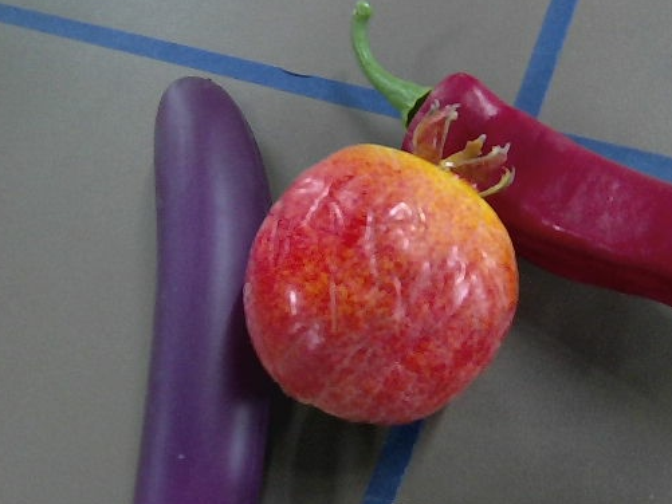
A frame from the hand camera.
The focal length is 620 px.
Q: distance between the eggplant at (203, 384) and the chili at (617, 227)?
5.1 in

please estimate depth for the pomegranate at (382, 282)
5.8 in

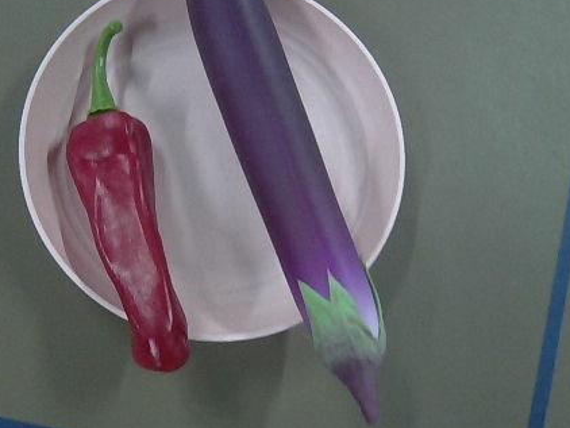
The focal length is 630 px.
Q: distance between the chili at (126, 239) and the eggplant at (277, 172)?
3.1 in

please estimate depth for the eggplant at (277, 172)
11.6 in

